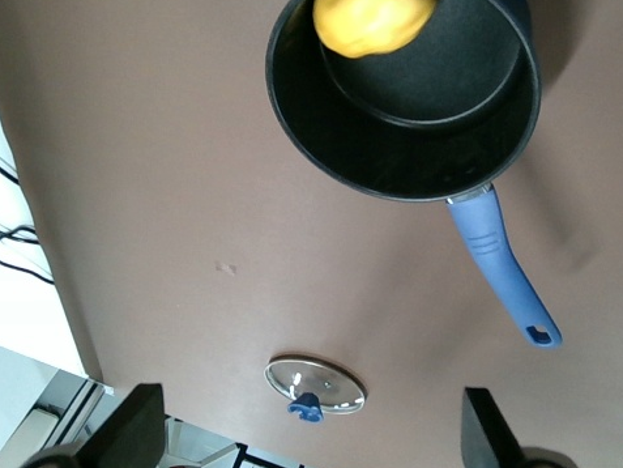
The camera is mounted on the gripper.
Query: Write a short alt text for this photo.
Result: A robot gripper's view of cookware on a plain brownish surface.
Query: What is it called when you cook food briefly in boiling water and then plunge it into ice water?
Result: Blanching
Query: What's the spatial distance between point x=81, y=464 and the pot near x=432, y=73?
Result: About 13.2 inches.
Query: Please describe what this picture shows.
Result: A dark pot with a blue handle and something yellow inside it sits on a brownish surface, with a round glass lid nearby and two dark gripper fingers at the bottom edge.
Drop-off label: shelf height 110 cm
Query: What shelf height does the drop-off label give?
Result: 110 cm
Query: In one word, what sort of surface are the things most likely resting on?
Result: Table
